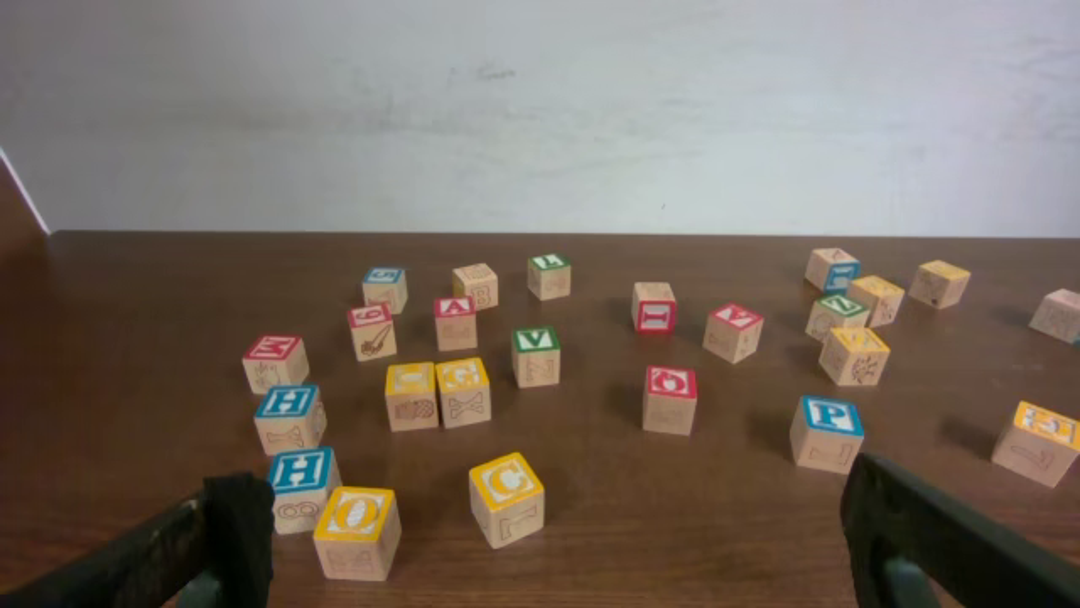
To pick up the yellow cube seen at (503, 482), how wide is it across? (in m) Reply in plain English. Answer: Just about 0.037 meters.
How far does the yellow cube seen at (503, 482) lie from the point of view of this shot? (in m) Reply in plain English. Answer: Estimated at 0.275 meters.
